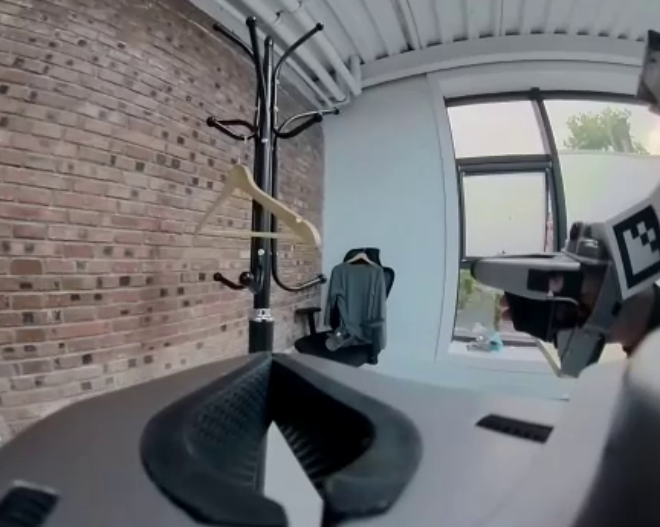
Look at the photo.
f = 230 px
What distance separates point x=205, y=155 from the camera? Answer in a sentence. Along the camera's viewing axis, point x=205, y=155 is 0.95 metres out.
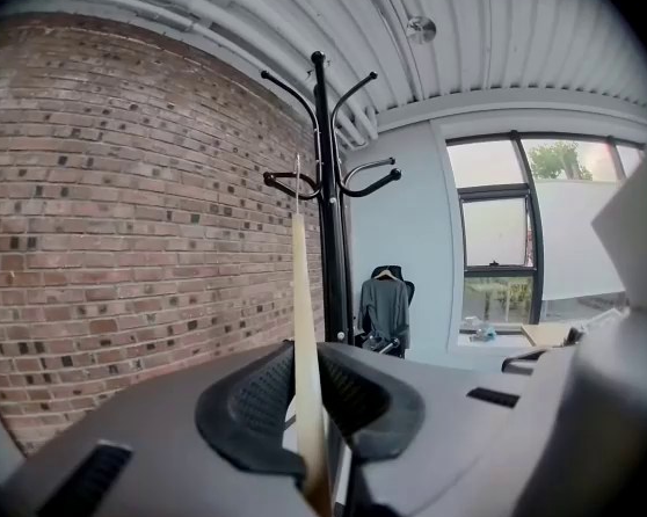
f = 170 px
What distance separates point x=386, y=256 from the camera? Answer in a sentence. Along the camera's viewing axis, point x=386, y=256 is 1.86 metres out.
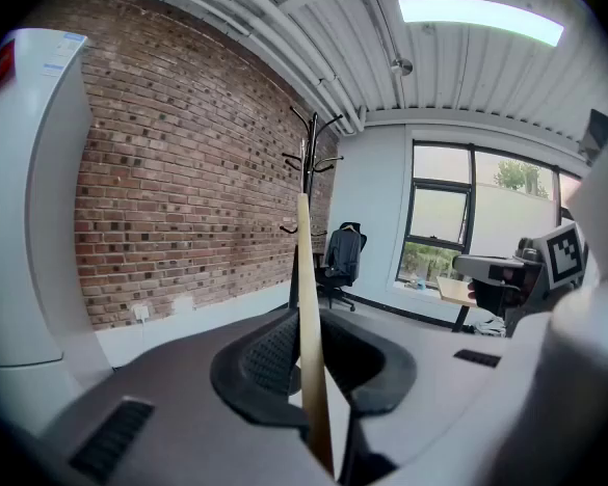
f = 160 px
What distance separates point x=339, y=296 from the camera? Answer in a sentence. Along the camera's viewing axis, point x=339, y=296 is 2.11 metres out.
